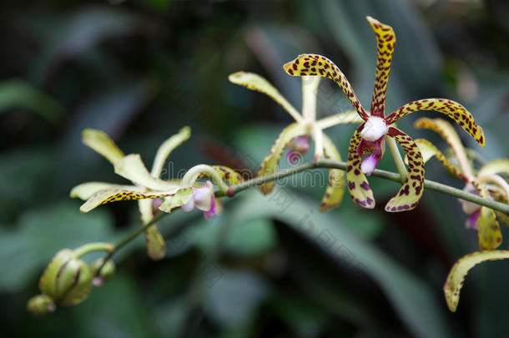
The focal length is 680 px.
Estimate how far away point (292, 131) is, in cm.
22.1
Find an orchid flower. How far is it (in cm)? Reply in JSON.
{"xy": [382, 123], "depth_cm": 18.6}
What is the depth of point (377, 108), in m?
0.191
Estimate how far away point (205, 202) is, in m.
0.195
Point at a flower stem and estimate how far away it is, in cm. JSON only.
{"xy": [397, 158], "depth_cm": 18.7}
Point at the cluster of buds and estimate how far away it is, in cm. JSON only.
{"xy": [69, 279], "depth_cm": 20.8}
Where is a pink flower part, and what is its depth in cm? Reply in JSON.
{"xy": [372, 156], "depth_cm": 19.1}
